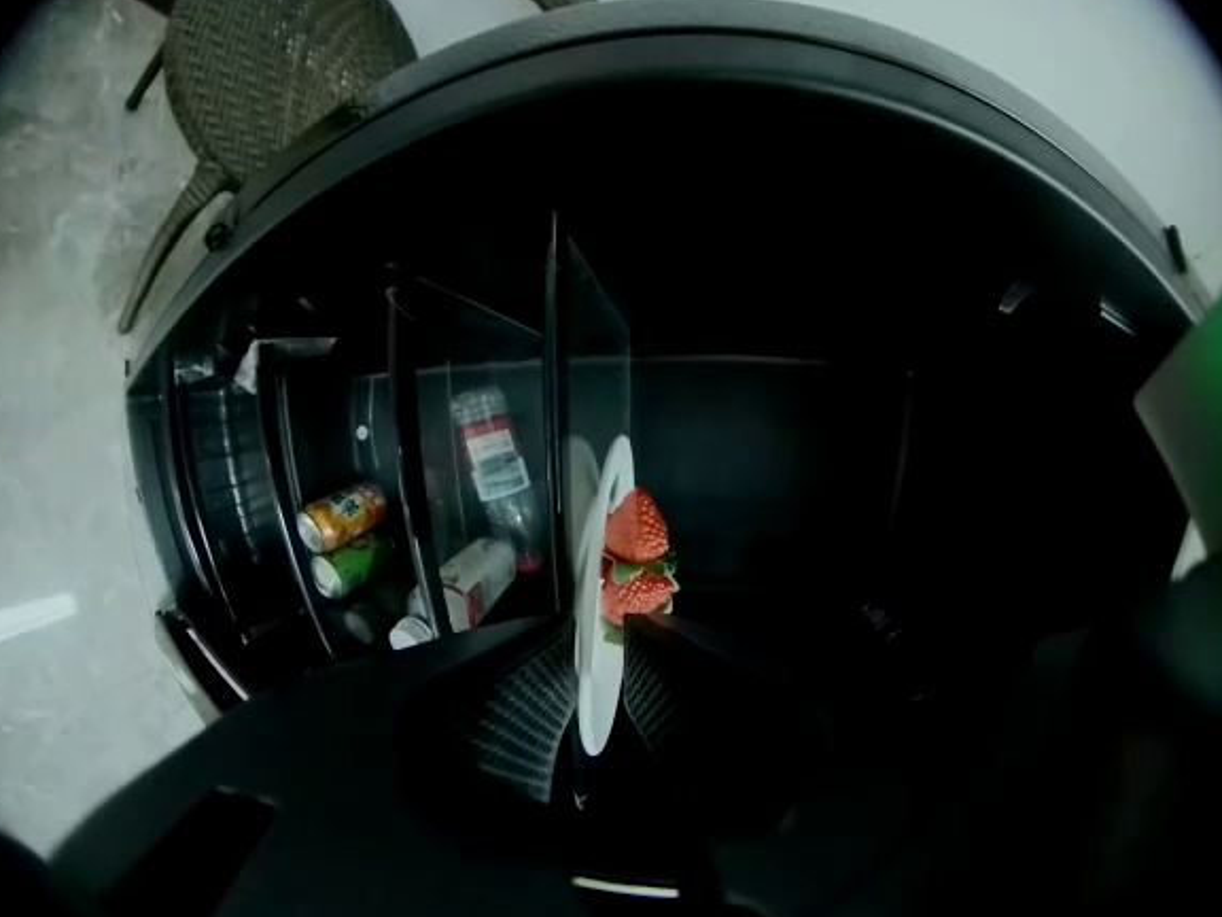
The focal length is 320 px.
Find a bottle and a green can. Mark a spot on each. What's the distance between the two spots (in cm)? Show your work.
Bottle: at (480, 412), depth ≈ 34.5 cm
Green can: at (338, 569), depth ≈ 32.1 cm
Difference across the image ≈ 26.9 cm
Depth difference = 34.5 - 32.1 = 2.4 cm
Straight-line distance = sqrt(difference across the image^2 + depth difference^2) = sqrt(26.9^2 + 2.4^2) = 27.0 cm
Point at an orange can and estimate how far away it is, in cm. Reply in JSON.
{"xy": [353, 510], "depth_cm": 35.0}
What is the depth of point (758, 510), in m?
0.343
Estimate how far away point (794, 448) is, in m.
0.324
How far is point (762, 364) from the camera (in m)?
0.314
